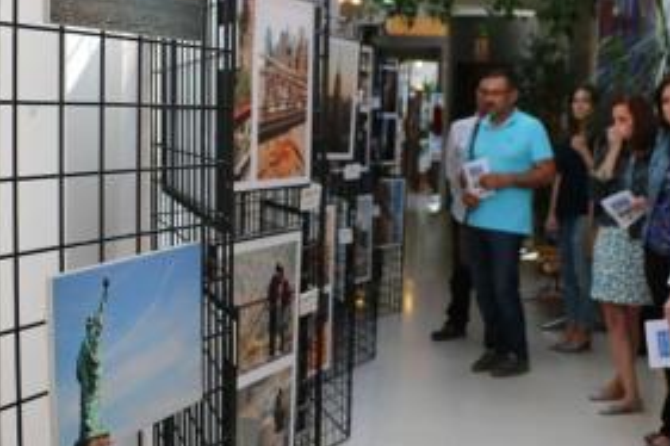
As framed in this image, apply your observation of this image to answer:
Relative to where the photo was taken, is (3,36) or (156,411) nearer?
(156,411)

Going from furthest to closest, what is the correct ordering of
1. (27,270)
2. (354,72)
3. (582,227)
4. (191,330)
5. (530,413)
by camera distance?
(582,227), (530,413), (354,72), (27,270), (191,330)

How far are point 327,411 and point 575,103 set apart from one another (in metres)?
2.94

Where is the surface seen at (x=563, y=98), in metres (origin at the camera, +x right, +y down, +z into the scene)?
(2.08, -1.13, 10.17)

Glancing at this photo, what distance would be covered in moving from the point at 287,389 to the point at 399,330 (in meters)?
4.27

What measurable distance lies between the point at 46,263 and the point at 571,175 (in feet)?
15.8

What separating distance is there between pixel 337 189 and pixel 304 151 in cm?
196

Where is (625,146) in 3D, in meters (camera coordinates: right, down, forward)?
(1.43, -0.38, 5.48)

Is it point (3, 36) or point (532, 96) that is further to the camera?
point (532, 96)

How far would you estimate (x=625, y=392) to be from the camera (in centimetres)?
510

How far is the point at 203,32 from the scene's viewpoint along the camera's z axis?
5.50ft

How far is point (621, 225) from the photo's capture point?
4.95 meters

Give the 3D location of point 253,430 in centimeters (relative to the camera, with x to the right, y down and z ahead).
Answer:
(-18, 46, 254)

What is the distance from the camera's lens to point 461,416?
497 centimetres

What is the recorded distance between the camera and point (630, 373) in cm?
508

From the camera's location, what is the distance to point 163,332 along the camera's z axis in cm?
156

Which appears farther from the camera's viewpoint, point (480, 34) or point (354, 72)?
point (480, 34)

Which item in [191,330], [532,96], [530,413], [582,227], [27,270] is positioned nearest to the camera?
[191,330]

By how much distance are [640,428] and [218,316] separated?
3.25 meters

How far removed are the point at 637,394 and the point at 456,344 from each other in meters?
1.57

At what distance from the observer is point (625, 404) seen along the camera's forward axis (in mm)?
5034

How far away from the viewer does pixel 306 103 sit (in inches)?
109

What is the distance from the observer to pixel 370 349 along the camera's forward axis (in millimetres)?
6204
